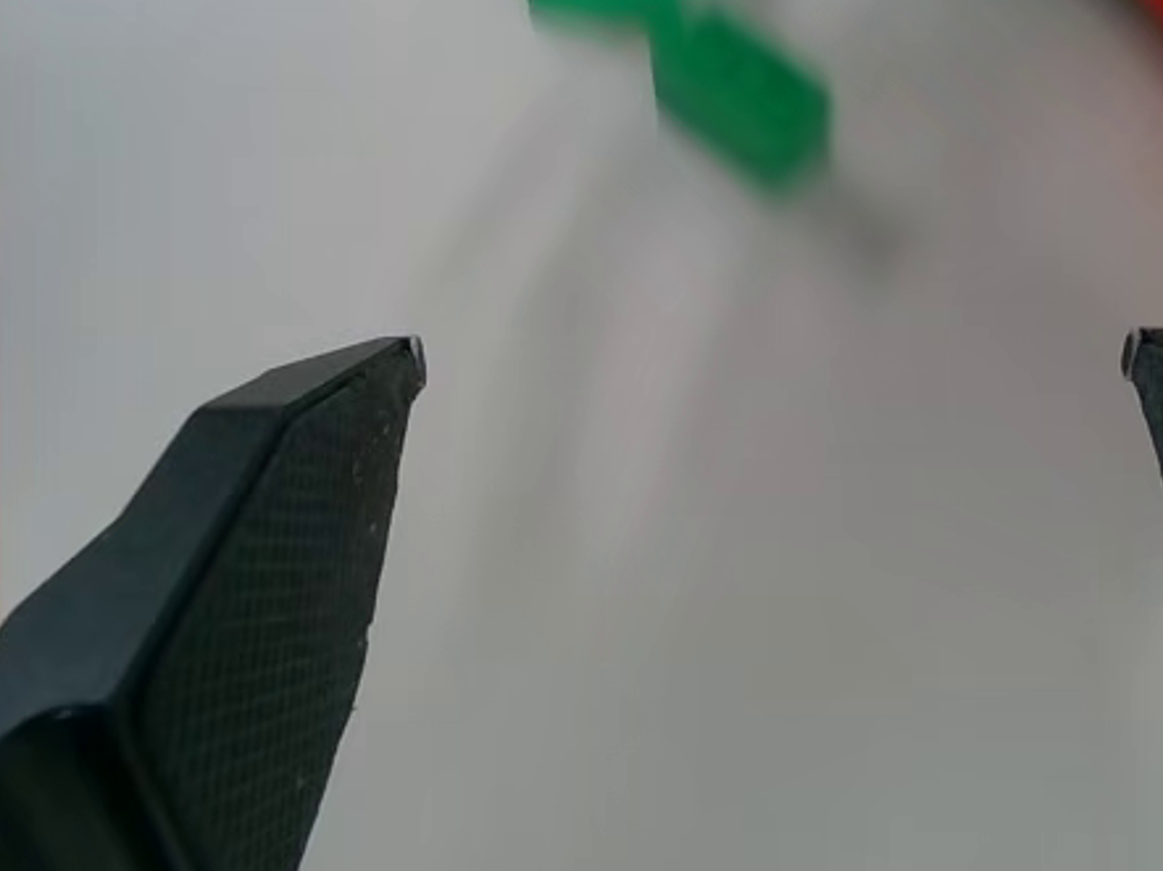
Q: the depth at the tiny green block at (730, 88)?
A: 19.7 centimetres
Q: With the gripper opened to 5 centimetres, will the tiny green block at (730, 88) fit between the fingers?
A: Yep
